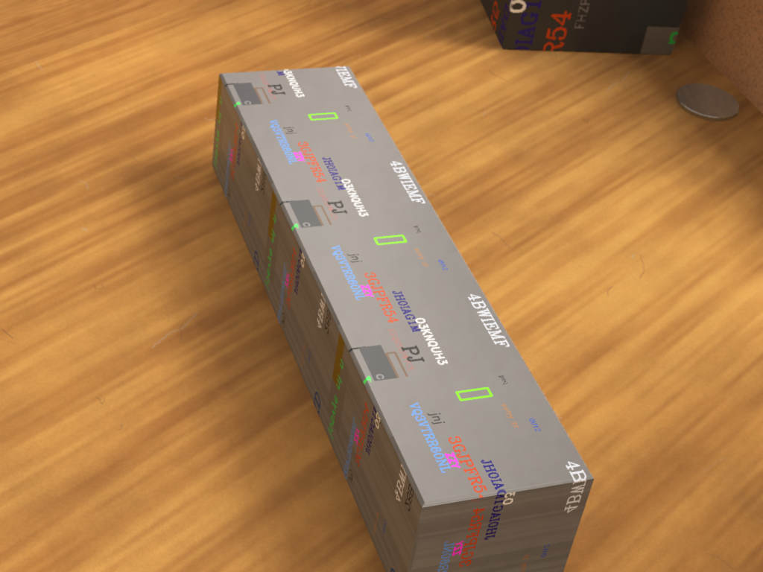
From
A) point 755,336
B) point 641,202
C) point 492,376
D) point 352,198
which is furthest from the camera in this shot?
point 641,202

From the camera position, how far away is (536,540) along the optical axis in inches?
14.40

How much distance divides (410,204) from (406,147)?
0.320 ft

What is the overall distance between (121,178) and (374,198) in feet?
0.336

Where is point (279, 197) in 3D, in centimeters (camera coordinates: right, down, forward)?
(-3.0, -2.6, 42.9)

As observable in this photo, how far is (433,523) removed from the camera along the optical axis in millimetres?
347

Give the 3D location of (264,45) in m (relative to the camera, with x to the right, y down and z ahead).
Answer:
(-0.046, -0.095, 0.572)

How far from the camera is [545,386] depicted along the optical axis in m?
0.438

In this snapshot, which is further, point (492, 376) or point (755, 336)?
point (755, 336)

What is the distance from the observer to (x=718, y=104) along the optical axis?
0.581 m

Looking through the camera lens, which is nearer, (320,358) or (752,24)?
(320,358)

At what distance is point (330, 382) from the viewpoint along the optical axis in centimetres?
39.9

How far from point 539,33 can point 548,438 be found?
270 mm

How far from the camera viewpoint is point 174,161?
502mm

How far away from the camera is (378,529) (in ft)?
1.225

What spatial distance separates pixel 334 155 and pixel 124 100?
0.374 feet

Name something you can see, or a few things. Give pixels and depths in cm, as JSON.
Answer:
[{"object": "box", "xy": [393, 334], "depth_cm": 38.8}]

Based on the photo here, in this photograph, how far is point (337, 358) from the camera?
1.282ft
